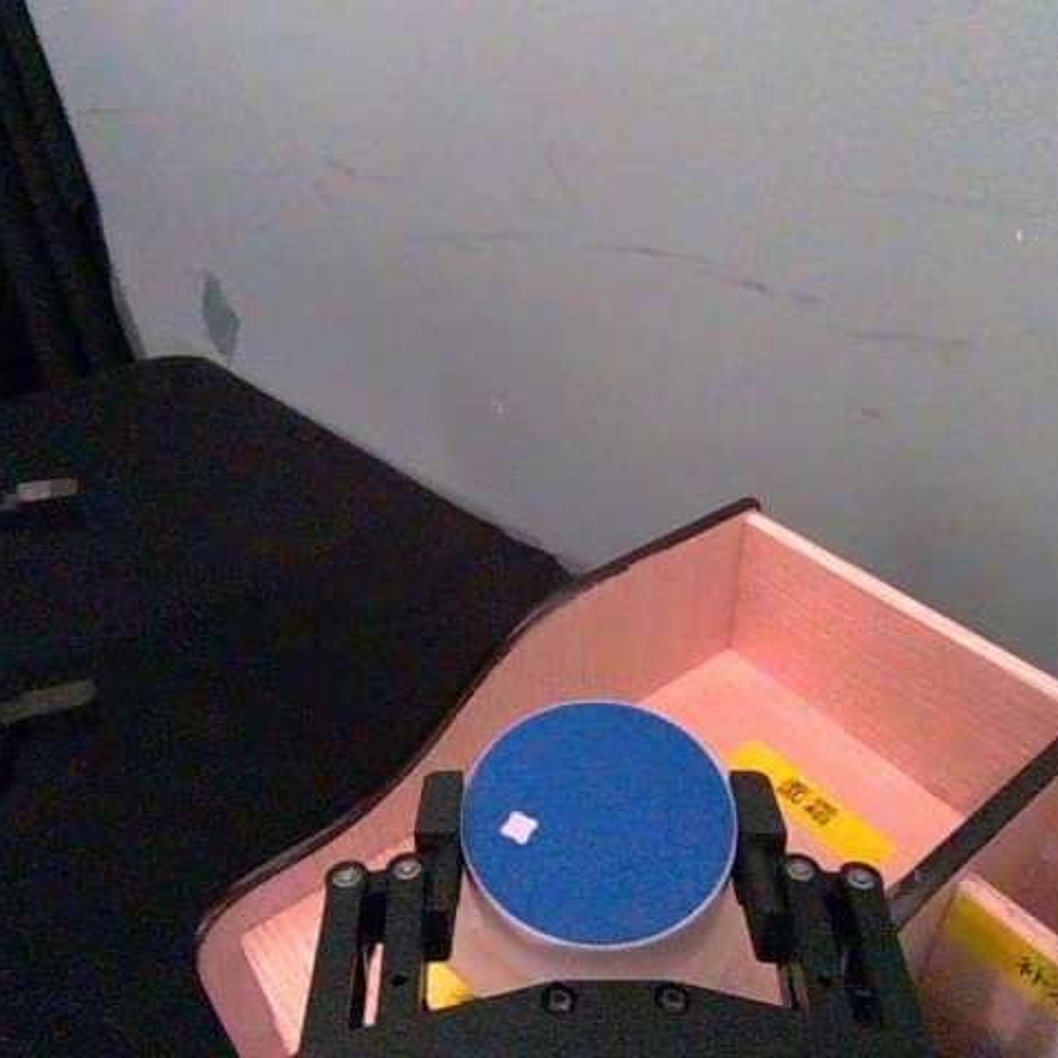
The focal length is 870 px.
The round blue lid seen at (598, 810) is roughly 0.05 m across.
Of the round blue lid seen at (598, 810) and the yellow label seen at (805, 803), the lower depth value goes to the round blue lid.
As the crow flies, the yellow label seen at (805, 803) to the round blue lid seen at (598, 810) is 0.12 m.
